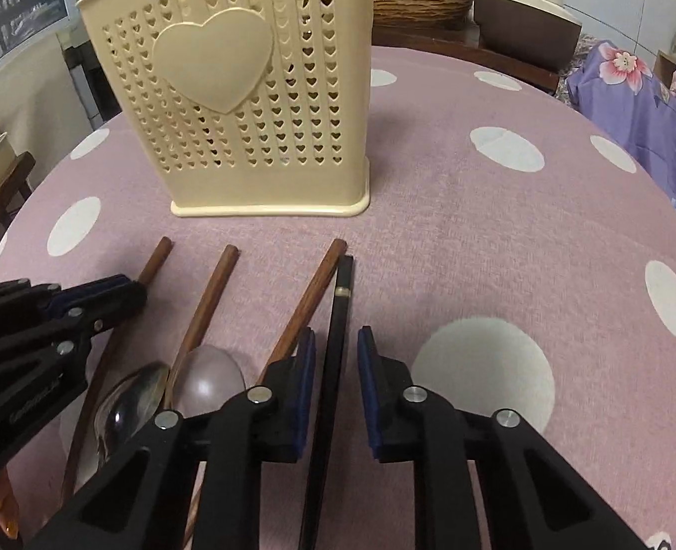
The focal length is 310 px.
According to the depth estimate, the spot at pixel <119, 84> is 102 millimetres from the camera.
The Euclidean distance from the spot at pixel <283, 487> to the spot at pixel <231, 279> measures 105 millimetres.
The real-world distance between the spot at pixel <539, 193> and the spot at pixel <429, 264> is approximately 117 millimetres.
